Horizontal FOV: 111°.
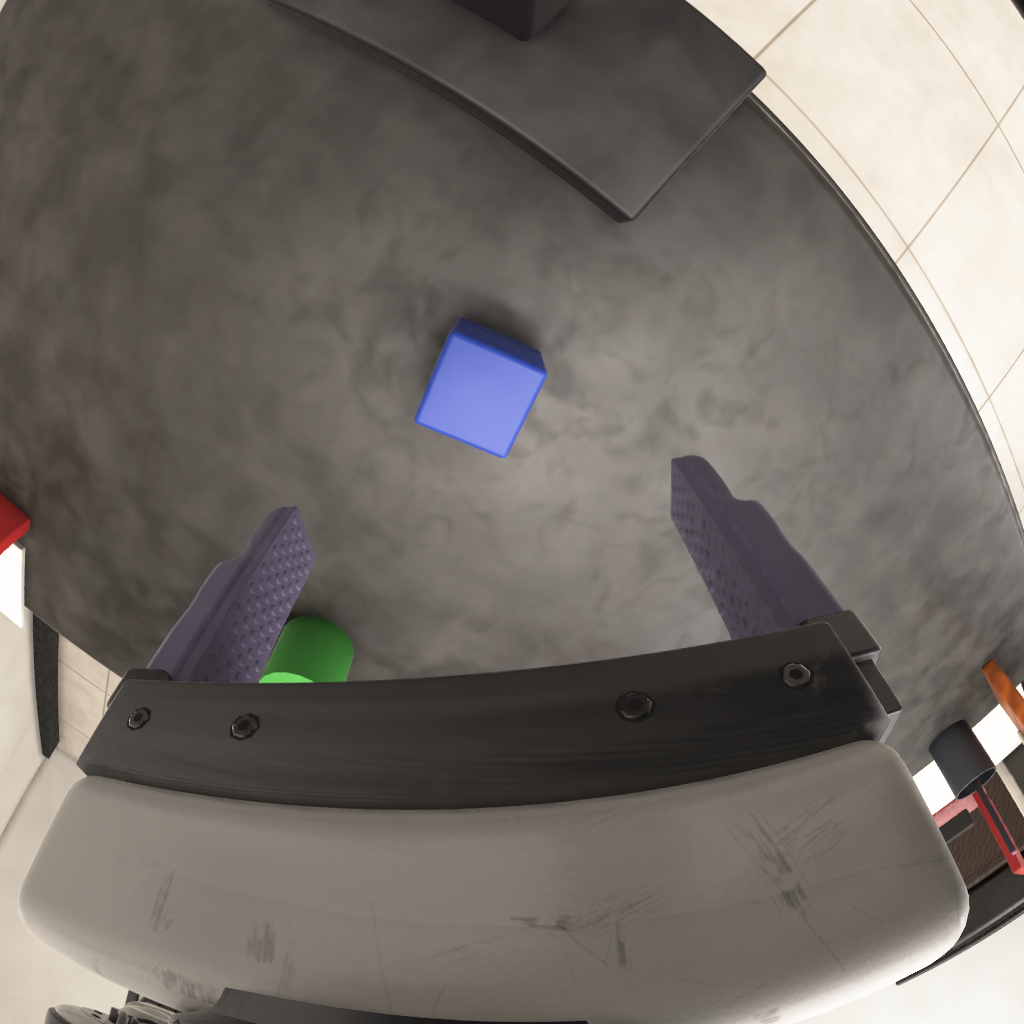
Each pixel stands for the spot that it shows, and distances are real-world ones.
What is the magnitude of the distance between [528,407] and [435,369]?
0.156ft

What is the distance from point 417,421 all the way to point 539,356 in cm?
7.1

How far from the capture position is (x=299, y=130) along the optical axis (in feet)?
0.708

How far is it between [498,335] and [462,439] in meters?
0.061

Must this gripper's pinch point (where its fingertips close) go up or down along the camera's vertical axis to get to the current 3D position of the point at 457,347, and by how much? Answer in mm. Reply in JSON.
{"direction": "up", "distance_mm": 75}

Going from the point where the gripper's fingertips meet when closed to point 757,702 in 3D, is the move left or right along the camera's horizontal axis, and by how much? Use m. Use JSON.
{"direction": "right", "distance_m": 0.037}

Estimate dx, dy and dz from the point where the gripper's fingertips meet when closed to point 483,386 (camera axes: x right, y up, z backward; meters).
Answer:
(-0.005, 0.058, -0.089)

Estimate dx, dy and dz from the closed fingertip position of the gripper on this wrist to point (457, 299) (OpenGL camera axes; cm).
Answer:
(-2.1, 11.4, -11.5)

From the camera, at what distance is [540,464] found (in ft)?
1.036

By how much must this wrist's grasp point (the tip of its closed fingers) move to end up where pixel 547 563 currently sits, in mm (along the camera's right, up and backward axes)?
(32, -35, -198)

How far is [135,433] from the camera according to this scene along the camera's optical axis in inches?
11.72

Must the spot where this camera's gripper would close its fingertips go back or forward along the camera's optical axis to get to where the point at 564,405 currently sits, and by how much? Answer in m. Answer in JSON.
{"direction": "forward", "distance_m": 0.145}

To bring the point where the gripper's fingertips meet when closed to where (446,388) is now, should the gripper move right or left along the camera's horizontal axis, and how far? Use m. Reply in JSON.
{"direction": "left", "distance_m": 0.022}

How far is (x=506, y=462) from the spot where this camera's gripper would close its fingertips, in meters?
0.165

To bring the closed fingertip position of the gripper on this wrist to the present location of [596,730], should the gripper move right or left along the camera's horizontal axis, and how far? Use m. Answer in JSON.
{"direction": "right", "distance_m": 0.018}

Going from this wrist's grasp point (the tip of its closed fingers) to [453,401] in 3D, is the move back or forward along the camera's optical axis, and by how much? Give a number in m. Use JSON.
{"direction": "forward", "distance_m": 0.092}

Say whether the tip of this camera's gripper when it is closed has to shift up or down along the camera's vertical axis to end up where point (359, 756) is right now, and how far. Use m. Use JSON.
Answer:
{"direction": "down", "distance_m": 0.029}

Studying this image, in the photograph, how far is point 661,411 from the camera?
0.300m

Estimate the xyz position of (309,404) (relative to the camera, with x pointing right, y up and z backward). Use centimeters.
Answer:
(-12.1, 6.4, -29.4)

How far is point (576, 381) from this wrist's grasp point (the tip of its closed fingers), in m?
0.163
